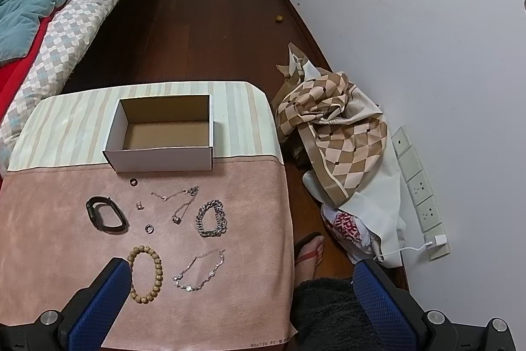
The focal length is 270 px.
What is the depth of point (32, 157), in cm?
44.7
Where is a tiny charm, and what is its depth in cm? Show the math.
Position in the image: (221, 223)
Edge pixels: (195, 223), (225, 215)
Size in pixels = √((225 − 195)² + (223 − 215)²) = 31 px
Actual size ≈ 5.0 cm
Depth = focal length × actual size / size in pixels = 270 × 5.0 / 31 = 43.5 cm
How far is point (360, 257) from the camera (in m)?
0.802
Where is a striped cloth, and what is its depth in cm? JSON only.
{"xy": [66, 131], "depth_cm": 48.4}
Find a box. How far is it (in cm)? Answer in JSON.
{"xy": [157, 133], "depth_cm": 49.6}
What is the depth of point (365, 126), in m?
0.807
